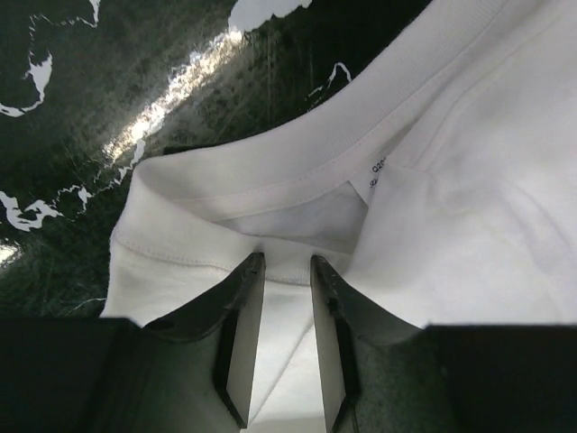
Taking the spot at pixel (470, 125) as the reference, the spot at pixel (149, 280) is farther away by 2.5 cm.
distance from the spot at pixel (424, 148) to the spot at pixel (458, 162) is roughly 1.4 cm
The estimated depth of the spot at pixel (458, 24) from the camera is 10.8 cm.
